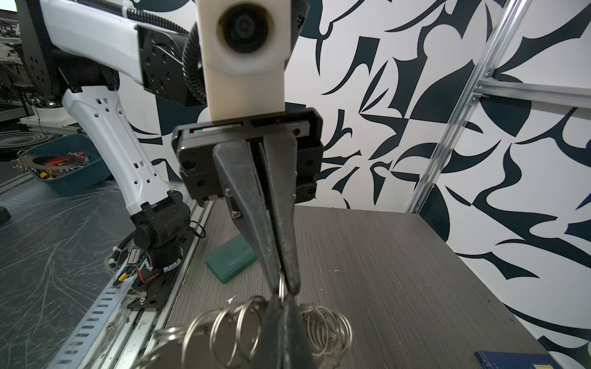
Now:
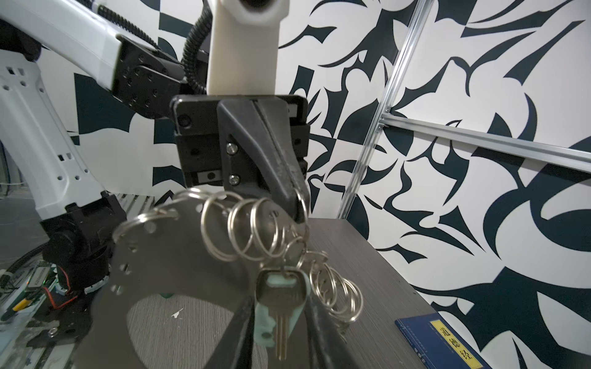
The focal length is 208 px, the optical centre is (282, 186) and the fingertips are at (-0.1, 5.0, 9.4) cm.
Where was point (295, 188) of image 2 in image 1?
[283, 276]
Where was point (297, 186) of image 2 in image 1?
[287, 272]
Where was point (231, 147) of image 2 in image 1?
[229, 191]
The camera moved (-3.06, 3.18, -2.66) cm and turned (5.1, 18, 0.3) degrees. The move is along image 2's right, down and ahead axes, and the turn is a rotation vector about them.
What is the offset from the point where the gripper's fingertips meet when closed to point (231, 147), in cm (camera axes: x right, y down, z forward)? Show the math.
Same point in image 1: (229, 191)
Lens distortion: small
Corrected for the turn = (229, 191) rotated by (-5.1, -18, -0.3) degrees = (150, 212)
Shift in x = 150 - 231 = -81 px
Pixels from centre = 150 - 282 = -132 px
Depth = (focal length * move right - pixels from centre * move ahead) / shift = (208 * (-3.06) - (-132) * (-2.66)) / (-81) = (-636.48 - 351.12) / (-81) = -987.6 / (-81) = 12.2 cm
Right of the camera = (x - centre x) * depth / focal length = (231 - 282) * 12.2 / 208 = -3.0 cm
Down from the camera = (y - centre y) * depth / focal length = (147 - 186) * 12.2 / 208 = -2.3 cm
From the fingertips = (right, down, depth) - fingertips = (-3.0, -2.3, 12.2) - (-0.1, 5.0, 9.4) = (-2.9, -7.3, 2.8) cm
Between the fingers? no
